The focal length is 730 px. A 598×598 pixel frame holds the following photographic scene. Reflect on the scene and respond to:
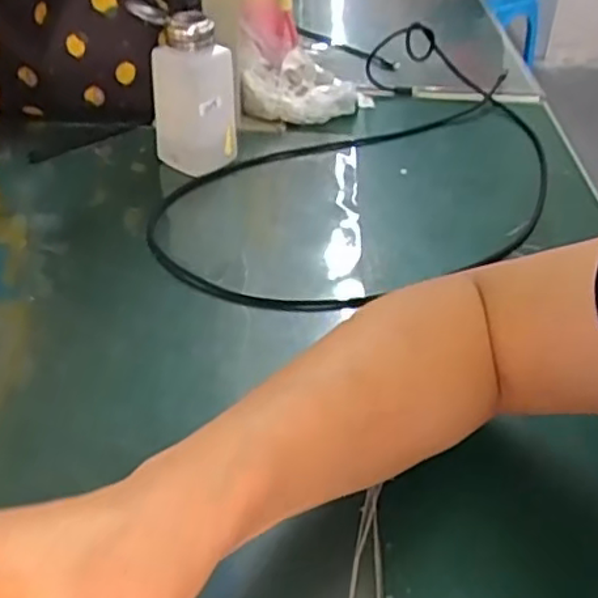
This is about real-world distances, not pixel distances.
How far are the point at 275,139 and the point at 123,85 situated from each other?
0.151 m

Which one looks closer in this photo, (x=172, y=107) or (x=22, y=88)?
(x=172, y=107)

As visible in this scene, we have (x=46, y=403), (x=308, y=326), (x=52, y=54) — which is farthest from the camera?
(x=52, y=54)

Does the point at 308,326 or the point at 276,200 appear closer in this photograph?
the point at 308,326

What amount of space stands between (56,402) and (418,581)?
219mm

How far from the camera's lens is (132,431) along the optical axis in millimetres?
409

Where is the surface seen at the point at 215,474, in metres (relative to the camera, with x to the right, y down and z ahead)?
(-0.029, 0.060, 0.251)

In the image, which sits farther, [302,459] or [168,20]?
[168,20]

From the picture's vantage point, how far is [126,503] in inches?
8.98

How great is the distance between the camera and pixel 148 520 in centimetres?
22.2

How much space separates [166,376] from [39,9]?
0.407m

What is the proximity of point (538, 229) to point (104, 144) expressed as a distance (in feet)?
1.332

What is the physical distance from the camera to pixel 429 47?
2.625ft

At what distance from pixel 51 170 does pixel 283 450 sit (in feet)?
1.596

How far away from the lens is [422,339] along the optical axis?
0.330 meters

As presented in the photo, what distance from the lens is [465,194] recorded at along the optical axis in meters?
0.621

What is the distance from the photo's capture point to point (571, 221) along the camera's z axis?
594mm

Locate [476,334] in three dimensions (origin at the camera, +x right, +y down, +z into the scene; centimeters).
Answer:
(8.2, 1.6, 33.6)

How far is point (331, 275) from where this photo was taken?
0.531 meters

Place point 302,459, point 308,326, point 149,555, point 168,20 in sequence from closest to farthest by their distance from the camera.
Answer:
point 149,555 → point 302,459 → point 308,326 → point 168,20

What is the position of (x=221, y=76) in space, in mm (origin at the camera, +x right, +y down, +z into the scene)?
(-64, -184, 601)

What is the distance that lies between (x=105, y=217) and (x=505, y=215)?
0.373 meters

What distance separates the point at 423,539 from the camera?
364mm
